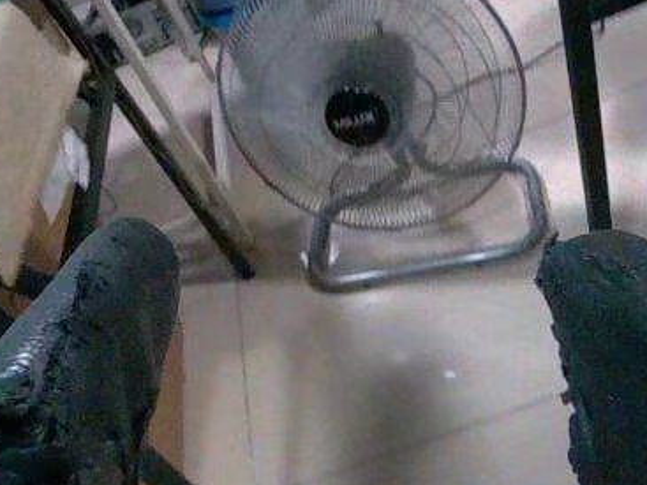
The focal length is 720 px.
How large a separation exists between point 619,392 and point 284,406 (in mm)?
1090

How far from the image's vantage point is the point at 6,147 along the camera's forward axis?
55.8 centimetres

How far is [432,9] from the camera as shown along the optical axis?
102.7 centimetres

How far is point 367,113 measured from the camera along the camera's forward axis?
3.458 ft

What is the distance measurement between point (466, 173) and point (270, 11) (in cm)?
40.0

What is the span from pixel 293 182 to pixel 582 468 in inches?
43.85

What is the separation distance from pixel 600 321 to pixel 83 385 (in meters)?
0.056

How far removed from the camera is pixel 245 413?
1.164 m

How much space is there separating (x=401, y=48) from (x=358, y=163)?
18.9 centimetres

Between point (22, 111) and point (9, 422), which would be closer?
point (9, 422)

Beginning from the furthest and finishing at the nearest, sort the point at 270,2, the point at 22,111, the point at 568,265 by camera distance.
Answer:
the point at 270,2 → the point at 22,111 → the point at 568,265

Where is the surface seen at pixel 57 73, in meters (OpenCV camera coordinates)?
(-0.260, -0.165, 0.682)

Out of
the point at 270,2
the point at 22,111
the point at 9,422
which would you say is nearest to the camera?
the point at 9,422

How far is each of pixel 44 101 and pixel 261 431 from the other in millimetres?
661

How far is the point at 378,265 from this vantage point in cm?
125.2

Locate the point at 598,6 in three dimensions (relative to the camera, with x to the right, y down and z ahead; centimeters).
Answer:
(28.8, -24.8, 73.9)

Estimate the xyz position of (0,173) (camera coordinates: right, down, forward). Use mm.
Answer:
(-247, -53, 538)

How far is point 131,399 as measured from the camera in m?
0.078

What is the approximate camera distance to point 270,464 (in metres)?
1.079

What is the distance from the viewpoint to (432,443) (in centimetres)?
98.6

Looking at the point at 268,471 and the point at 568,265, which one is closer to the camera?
the point at 568,265

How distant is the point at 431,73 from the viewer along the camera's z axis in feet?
3.566

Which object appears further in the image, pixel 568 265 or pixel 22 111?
pixel 22 111
